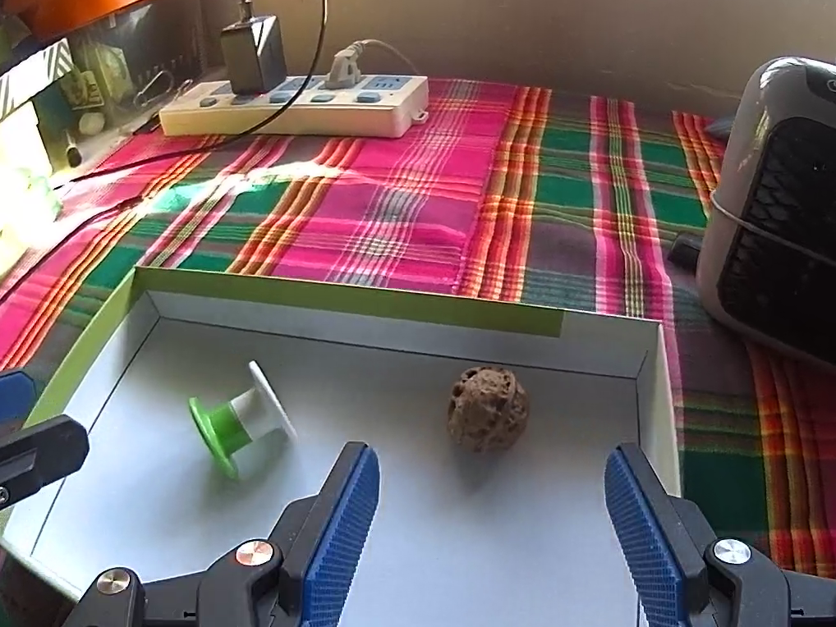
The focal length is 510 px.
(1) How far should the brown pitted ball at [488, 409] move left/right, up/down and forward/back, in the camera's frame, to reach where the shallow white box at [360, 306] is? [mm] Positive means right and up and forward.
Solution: (-50, +35, +30)
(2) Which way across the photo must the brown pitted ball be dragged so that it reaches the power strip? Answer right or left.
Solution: left
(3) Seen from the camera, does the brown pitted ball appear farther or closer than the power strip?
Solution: closer
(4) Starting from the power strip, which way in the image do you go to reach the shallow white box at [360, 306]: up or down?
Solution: down
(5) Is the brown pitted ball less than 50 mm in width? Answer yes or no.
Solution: yes
